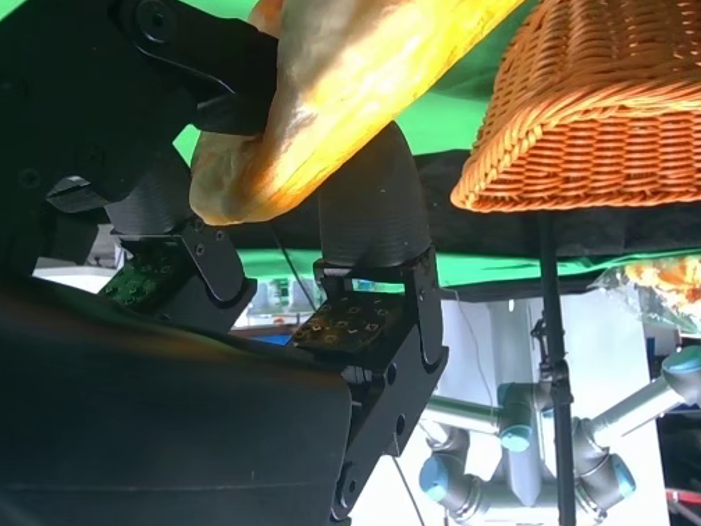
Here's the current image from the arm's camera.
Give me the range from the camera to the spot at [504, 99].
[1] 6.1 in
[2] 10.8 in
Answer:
2
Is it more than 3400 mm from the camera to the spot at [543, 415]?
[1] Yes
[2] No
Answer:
2
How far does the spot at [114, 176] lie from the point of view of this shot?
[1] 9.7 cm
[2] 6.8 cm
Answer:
2
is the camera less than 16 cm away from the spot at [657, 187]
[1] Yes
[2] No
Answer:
2
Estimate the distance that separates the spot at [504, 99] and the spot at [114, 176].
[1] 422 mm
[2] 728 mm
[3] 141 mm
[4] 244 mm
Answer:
4
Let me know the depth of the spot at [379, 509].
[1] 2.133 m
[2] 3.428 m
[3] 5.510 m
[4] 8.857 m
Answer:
1
